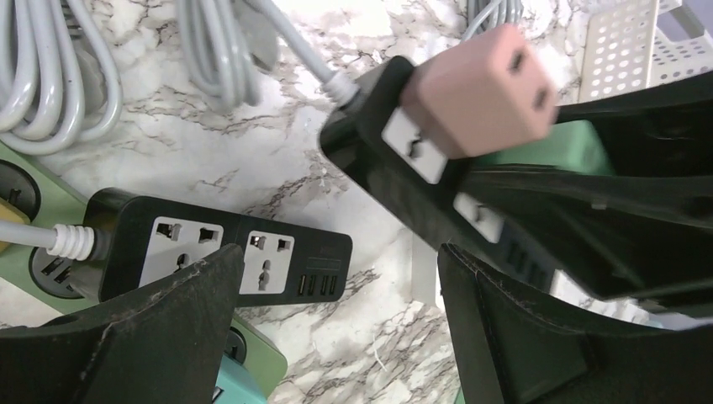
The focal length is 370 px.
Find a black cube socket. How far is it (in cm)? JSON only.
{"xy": [166, 231], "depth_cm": 15.9}
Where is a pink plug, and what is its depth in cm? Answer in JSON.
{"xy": [478, 96], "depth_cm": 12.8}
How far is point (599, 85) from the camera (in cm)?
46.6
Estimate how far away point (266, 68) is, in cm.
25.6
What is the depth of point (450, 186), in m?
0.165
